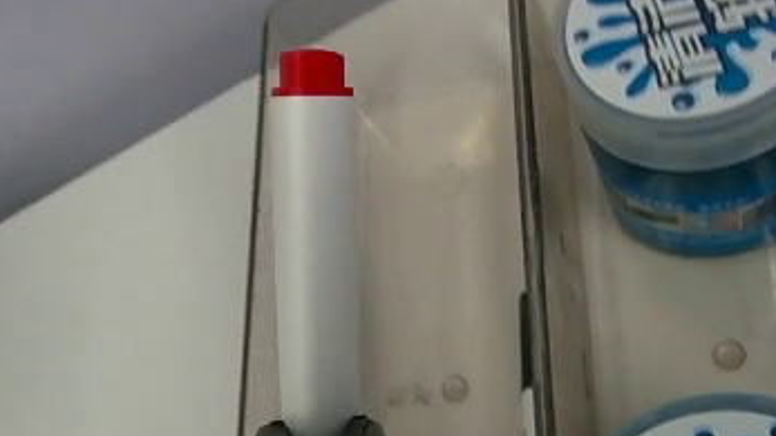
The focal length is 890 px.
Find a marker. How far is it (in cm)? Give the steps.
Pixel: (311, 106)
Endpoints: (282, 412), (360, 409)
Size in the image = sqrt((360 - 282)^2 + (412 - 409)^2) = 78 px
Physical size ≈ 1.2 cm
Depth = focal length * physical size / size in the image = 890 * 1.2 / 78 = 13.7 cm
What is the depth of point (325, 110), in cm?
12.9
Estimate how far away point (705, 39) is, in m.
0.195
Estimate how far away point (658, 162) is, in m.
0.205
